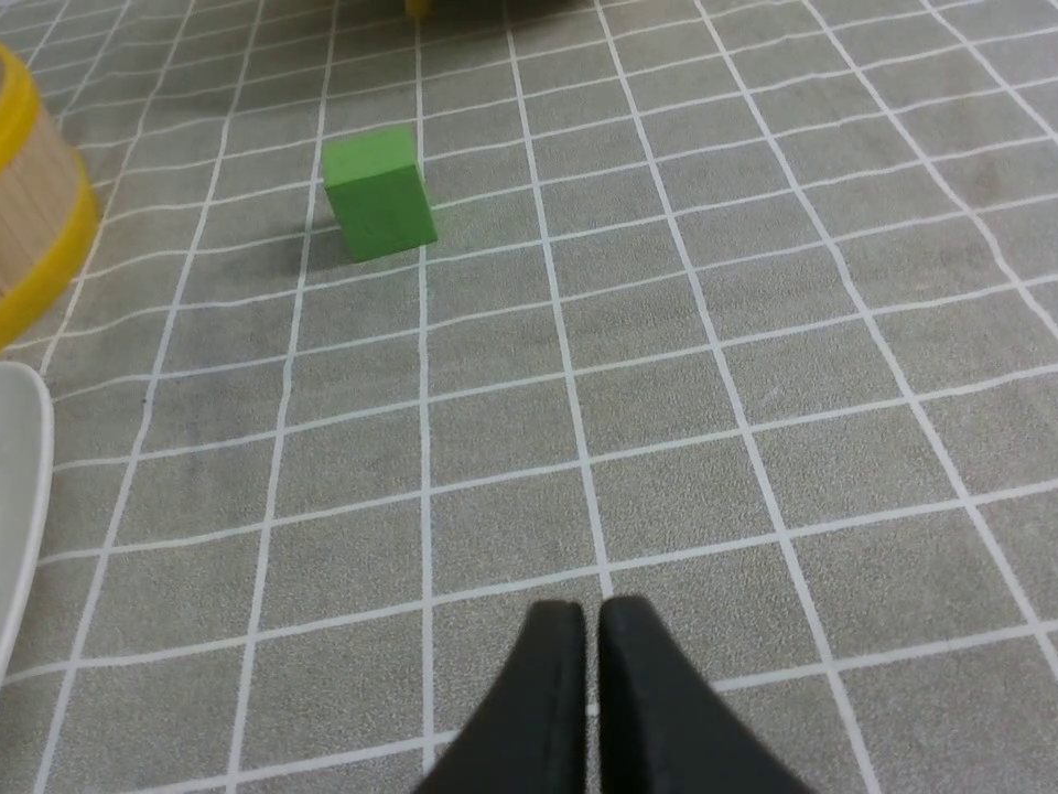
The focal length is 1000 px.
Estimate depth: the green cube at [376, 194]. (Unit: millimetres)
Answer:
362 mm
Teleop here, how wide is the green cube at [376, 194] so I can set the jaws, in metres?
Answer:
0.033 m
